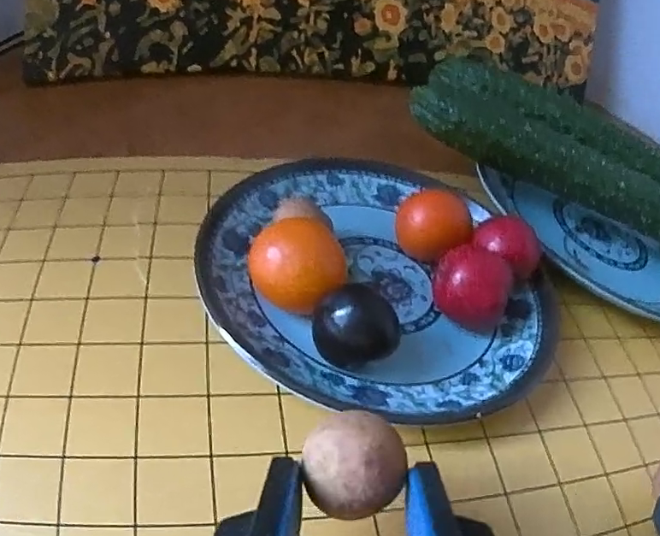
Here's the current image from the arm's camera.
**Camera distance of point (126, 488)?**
~0.136 metres.

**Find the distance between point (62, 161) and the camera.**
~0.252 metres.

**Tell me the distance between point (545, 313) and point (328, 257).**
~0.096 metres.

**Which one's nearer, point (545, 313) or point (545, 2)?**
Point (545, 313).

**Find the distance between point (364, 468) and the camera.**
~0.107 metres.

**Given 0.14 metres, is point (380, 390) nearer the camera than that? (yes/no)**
No.

